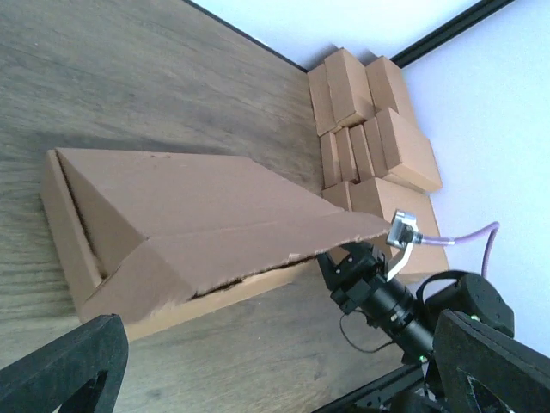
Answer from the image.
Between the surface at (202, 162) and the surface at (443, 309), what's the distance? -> 0.318 m
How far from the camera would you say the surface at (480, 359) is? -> 0.073 m
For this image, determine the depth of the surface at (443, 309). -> 0.353 m
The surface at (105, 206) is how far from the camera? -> 0.248 m
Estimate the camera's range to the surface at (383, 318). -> 0.386 m
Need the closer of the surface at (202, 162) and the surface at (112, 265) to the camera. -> the surface at (112, 265)
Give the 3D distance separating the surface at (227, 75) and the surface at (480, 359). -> 0.624 m
